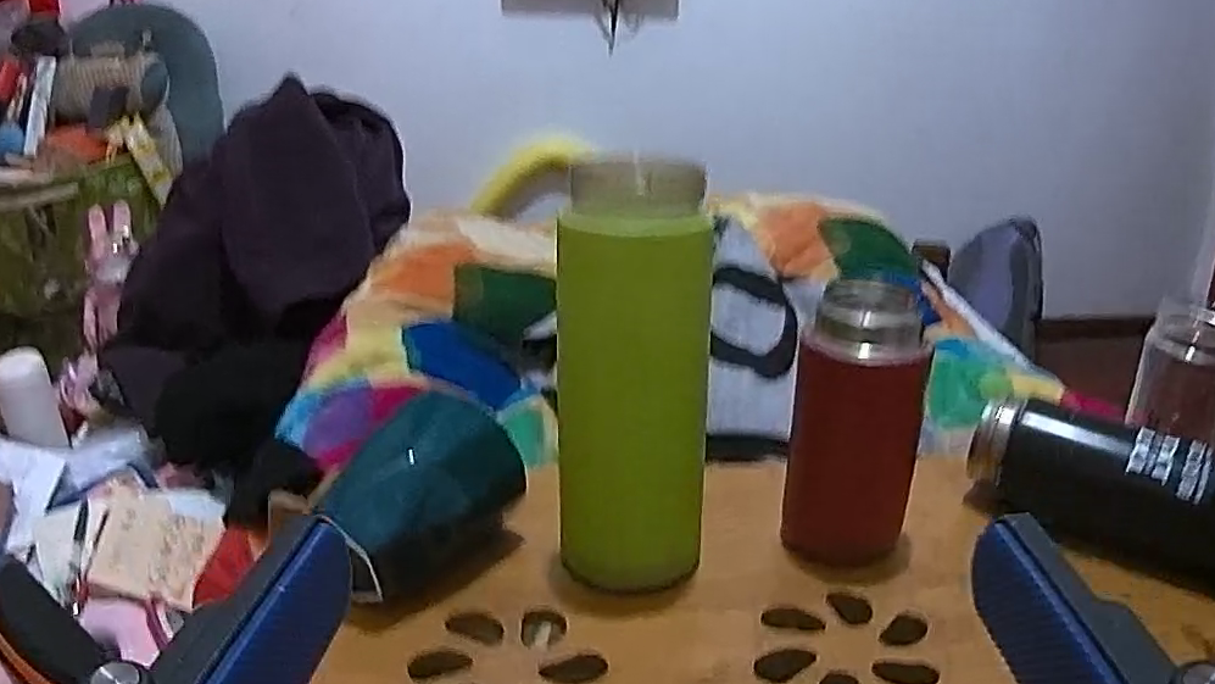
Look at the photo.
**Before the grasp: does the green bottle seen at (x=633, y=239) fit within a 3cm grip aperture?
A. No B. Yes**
A

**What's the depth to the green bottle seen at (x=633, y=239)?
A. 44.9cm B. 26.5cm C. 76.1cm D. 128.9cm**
B

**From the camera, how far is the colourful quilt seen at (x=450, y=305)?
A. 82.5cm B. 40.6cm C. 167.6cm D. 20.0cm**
A

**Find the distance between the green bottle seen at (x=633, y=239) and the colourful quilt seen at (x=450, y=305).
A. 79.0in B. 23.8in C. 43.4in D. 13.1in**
B

